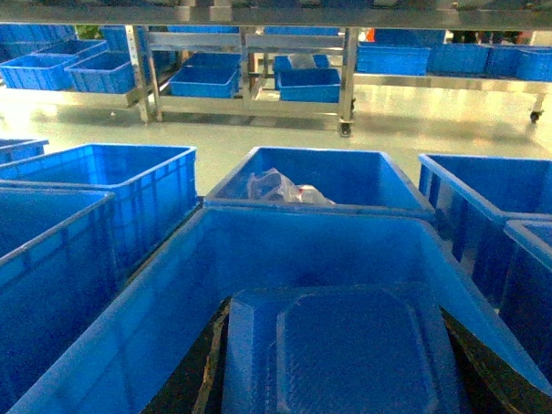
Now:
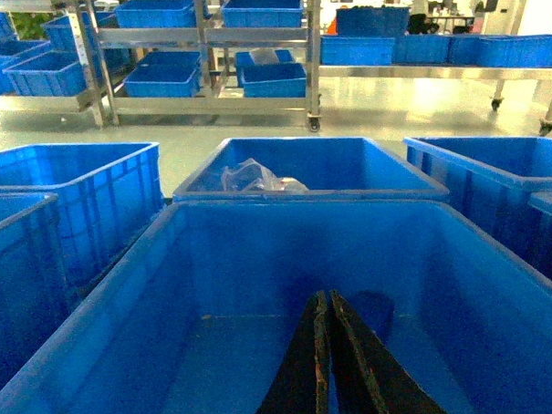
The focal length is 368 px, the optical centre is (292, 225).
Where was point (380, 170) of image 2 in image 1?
[390, 185]
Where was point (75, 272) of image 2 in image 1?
[123, 256]
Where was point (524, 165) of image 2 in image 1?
[534, 187]
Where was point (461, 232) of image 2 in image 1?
[433, 248]
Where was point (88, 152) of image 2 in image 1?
[136, 153]
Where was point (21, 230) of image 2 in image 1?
[88, 220]
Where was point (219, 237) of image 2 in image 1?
[239, 237]
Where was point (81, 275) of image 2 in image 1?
[127, 260]
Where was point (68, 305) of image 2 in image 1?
[117, 283]
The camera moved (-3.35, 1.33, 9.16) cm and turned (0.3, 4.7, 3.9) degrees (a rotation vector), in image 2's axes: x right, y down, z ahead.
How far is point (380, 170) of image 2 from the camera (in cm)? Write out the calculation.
In image 1: (390, 185)
Lens distortion: small
With the camera's turn undone = (390, 185) rotated by (-0.3, -4.7, -3.9) degrees = (355, 182)
Parallax in x = 355 − 380 = -25 px
Pixels from centre = 355 − 292 = 63 px
Depth = (focal length × move right − pixels from centre × move ahead) ÷ parallax = (368 × (-3.35) − 63 × 9.16) ÷ (-25) = (-1232.8 − 577.08) ÷ (-25) = -1809.88 ÷ (-25) = 72.4 cm
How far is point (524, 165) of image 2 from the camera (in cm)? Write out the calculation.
In image 1: (534, 187)
Lens distortion: small
With the camera's turn undone = (534, 187) rotated by (-0.3, -4.7, -3.9) degrees = (490, 176)
Parallax in x = 490 − 524 = -34 px
Pixels from centre = 490 − 292 = 198 px
Depth = (focal length × move right − pixels from centre × move ahead) ÷ parallax = (368 × (-3.35) − 198 × 9.16) ÷ (-34) = (-1232.8 − 1813.68) ÷ (-34) = -3046.48 ÷ (-34) = 89.6 cm
